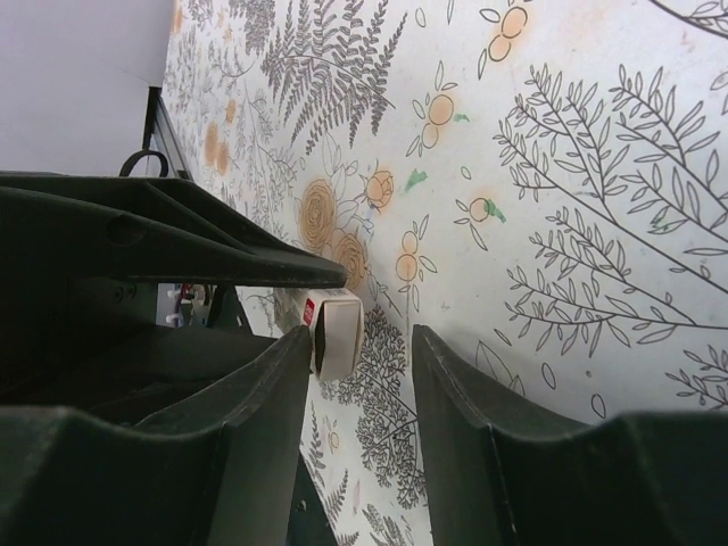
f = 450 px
distance from camera to pixel <65, 36>? Round it. Use a full sentence.

The distance between the camera and pixel <65, 36> comes out to 54 cm.

the depth at pixel <196, 46>? Round it. Use a full sentence.

Looking through the camera, pixel <196, 46> is about 45 cm away.

Distance from camera: which is greater, pixel <49, 256> or pixel <233, 238>? Use a full sentence.

Between pixel <49, 256> and pixel <233, 238>, the object deeper in the scene is pixel <233, 238>.

So how far away from us is pixel <460, 92> in this picture? Round it. Use a full sentence.

By my estimate, pixel <460, 92> is 16 cm from the camera.

Checking: how far is pixel <388, 399> from my camera right now? Round it. Use a full sentence.

The estimated depth of pixel <388, 399> from the camera is 19 cm.

Estimate the camera's range to pixel <476, 478>. Round it. Use a full sentence.

Measured from the camera, pixel <476, 478> is 6 cm away.

